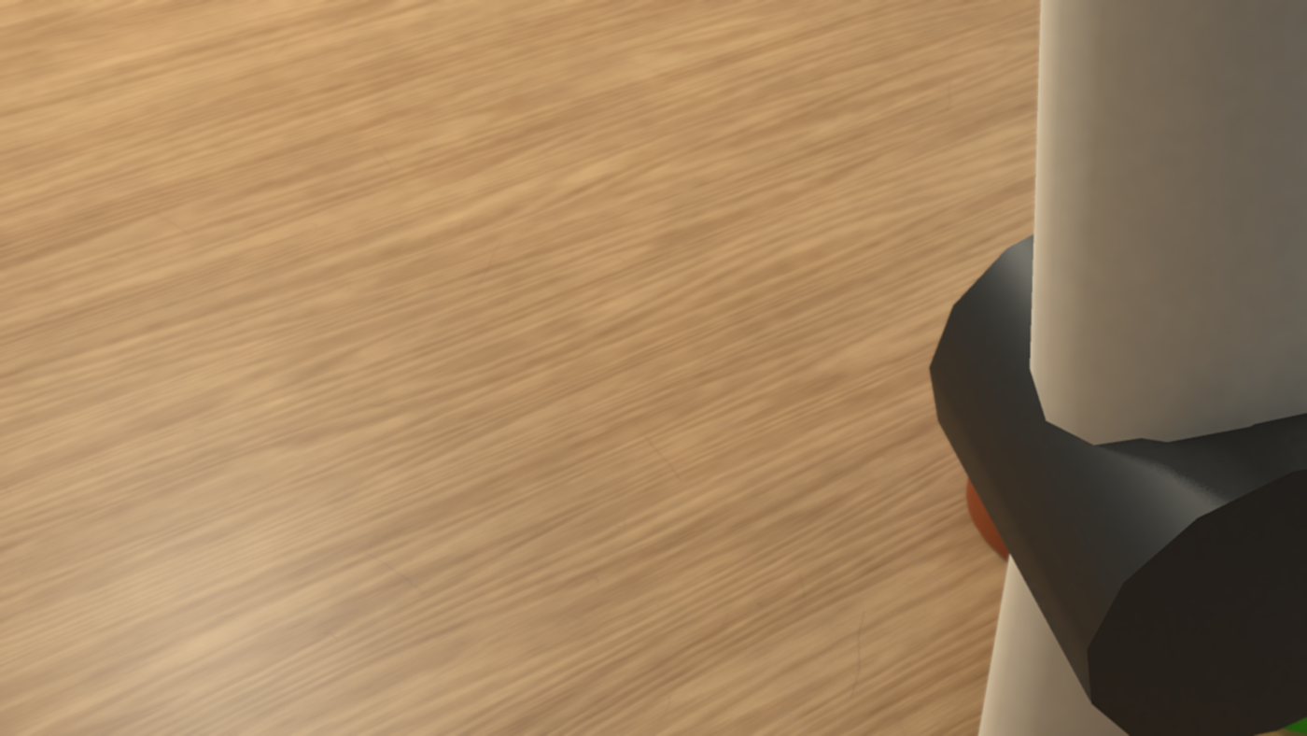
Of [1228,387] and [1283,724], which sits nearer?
[1228,387]

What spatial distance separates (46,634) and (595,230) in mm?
299

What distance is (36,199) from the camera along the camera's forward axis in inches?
27.77

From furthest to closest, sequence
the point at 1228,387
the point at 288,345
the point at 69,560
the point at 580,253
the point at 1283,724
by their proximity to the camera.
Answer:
the point at 580,253 > the point at 288,345 > the point at 69,560 > the point at 1283,724 > the point at 1228,387

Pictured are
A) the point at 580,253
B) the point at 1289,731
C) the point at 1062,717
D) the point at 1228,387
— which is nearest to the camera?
the point at 1228,387

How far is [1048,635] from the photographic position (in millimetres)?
280

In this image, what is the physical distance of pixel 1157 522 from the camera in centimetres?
22.6

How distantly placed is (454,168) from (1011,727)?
47.9 cm

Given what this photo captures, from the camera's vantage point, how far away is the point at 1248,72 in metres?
0.19

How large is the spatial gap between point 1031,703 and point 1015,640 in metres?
0.01

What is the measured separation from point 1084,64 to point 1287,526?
3.26 inches

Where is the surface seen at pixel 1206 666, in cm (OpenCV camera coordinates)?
(9.6, 5.2, 24.6)

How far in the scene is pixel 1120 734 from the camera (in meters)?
0.28

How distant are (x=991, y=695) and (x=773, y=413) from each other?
249 mm

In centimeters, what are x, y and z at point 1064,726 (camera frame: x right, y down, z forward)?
(8.4, 7.3, 28.9)

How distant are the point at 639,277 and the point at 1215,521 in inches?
16.80

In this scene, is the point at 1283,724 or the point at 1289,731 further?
the point at 1289,731

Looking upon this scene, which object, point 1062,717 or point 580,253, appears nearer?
point 1062,717

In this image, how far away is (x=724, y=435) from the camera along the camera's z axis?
549mm

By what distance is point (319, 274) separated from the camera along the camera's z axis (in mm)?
645

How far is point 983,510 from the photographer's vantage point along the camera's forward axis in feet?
1.62

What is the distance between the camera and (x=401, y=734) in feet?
1.46

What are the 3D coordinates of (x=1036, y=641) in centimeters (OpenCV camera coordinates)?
(7.7, 5.5, 28.5)
